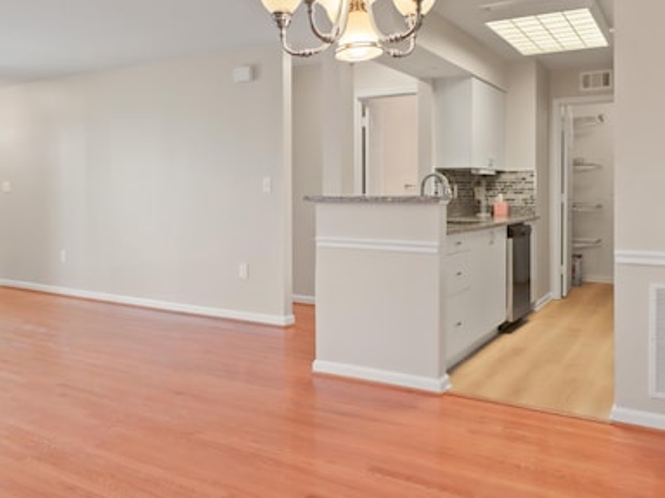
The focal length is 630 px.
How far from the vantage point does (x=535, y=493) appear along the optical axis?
8.14 ft

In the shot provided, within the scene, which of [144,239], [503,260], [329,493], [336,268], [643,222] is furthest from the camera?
[144,239]

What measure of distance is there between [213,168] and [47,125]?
244 centimetres

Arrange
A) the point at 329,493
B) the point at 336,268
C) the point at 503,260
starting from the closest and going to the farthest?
the point at 329,493 → the point at 336,268 → the point at 503,260

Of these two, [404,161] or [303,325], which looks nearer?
[303,325]

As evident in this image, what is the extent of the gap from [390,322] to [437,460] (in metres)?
1.12

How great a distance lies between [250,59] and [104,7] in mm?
1570

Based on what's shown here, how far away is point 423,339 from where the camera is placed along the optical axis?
12.1ft

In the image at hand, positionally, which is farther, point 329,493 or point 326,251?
point 326,251

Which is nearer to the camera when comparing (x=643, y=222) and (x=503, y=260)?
(x=643, y=222)

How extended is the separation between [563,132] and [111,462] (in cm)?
573

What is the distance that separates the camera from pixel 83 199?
6.49 m

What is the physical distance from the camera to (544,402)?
11.5 ft

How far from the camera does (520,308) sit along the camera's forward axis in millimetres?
5539

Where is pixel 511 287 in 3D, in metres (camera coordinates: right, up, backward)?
(1.44, -0.30, -5.32)

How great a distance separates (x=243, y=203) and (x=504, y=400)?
9.52 feet

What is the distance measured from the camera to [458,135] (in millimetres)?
5477

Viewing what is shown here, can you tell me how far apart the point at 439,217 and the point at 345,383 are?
1.12 meters

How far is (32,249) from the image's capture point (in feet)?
22.9

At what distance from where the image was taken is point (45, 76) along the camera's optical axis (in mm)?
6550

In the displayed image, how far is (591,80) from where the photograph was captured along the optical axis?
21.4 ft

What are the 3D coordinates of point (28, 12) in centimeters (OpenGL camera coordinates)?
(-211, 164, -412)

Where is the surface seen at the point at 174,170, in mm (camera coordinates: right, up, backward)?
(-1511, 753, -5867)
